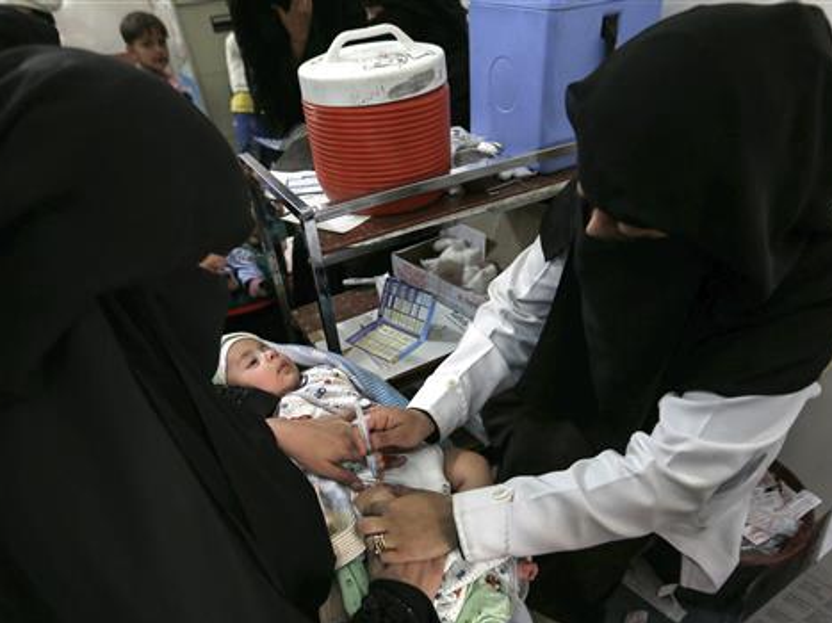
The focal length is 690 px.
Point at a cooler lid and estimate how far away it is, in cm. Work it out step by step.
Pixel: (371, 70)
Opposite edges: (300, 79), (442, 59)
Size in pixels = √((442 − 300)² + (79 − 59)²) = 143 px
Actual size ≈ 24.7 cm
Distance = focal length × actual size / size in pixels = 690 × 24.7 / 143 = 119.2 cm
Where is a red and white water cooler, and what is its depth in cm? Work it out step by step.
Pixel: (376, 116)
Opposite edges: (369, 27), (383, 214)
Size in pixels = √((383 − 369)² + (214 − 27)²) = 188 px
Actual size ≈ 33.3 cm
Distance = focal length × actual size / size in pixels = 690 × 33.3 / 188 = 122.2 cm
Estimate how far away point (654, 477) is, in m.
0.95
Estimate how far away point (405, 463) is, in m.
1.17
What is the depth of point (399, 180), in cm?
126.8
